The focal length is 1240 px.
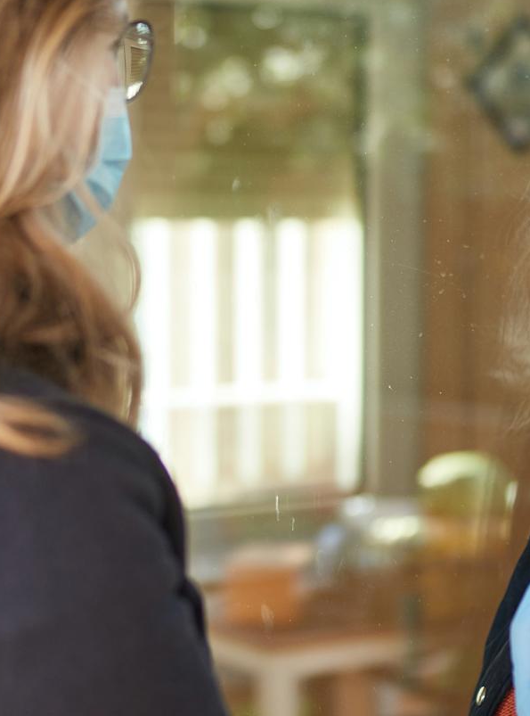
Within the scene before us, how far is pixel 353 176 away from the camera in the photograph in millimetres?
3457

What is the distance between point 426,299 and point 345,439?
1.81m

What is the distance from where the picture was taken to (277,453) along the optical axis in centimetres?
372

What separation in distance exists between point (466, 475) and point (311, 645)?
1.60 feet

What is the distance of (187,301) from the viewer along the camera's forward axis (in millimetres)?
3631

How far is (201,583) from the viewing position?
10.0 feet

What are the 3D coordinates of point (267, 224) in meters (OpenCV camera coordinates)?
(0.01, -0.37, 3.47)

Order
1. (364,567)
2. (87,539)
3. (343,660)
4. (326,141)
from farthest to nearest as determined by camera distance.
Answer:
1. (326,141)
2. (364,567)
3. (343,660)
4. (87,539)

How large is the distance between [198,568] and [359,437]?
55 centimetres

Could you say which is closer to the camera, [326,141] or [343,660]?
[343,660]

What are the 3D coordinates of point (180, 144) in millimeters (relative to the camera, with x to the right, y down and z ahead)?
(-243, -613, 3629)

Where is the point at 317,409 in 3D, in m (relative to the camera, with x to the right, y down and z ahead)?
(0.16, 0.16, 3.73)

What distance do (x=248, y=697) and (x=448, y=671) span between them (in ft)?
1.53

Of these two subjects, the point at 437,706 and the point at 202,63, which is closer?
the point at 437,706

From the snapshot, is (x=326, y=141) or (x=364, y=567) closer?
(x=364, y=567)

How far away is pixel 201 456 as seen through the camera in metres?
3.68

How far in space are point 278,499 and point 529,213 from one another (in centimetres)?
178

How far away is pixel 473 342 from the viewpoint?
1.79 m

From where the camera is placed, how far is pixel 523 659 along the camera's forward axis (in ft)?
3.18

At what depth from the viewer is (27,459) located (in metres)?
0.66

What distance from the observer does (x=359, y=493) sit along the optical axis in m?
3.21

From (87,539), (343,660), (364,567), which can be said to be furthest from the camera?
(364,567)

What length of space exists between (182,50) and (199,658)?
3.03 meters
